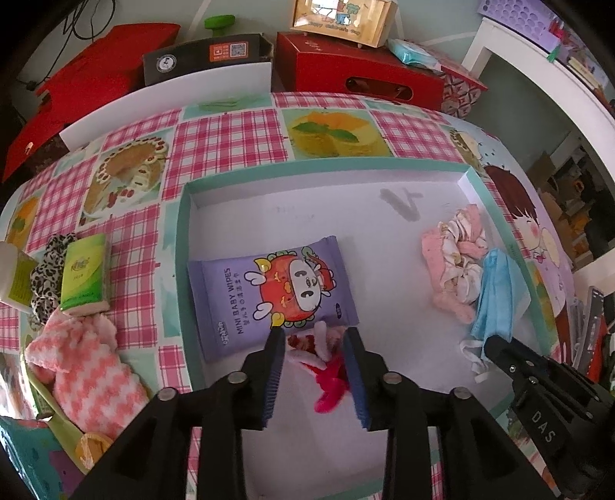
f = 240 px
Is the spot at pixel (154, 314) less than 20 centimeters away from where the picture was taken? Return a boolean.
true
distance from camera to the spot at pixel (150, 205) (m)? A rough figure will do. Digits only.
0.17
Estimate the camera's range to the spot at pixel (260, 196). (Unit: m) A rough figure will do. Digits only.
0.19
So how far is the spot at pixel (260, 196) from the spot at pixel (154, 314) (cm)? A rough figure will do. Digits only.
12
